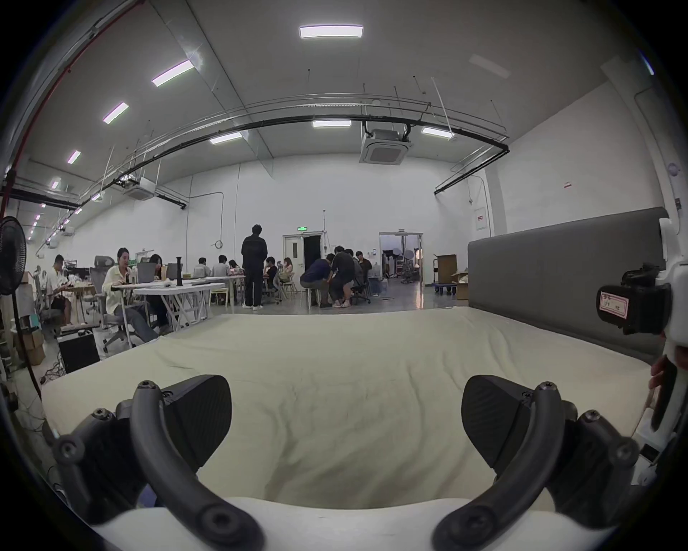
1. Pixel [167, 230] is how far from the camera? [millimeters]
6703 millimeters
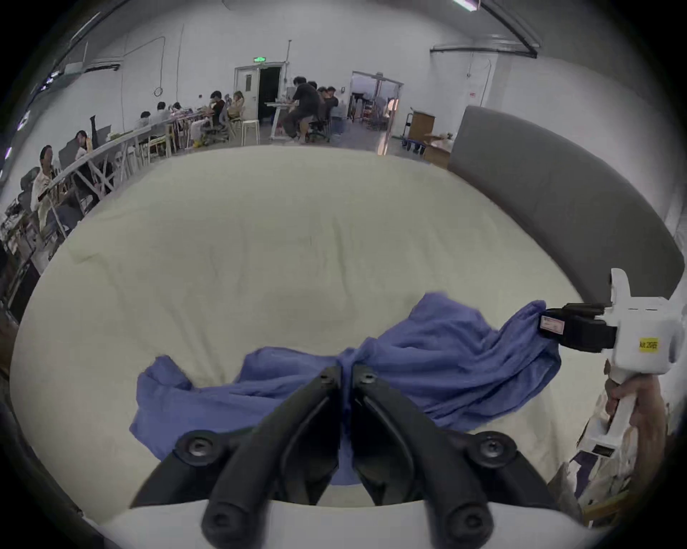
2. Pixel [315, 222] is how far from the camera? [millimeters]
416 millimeters
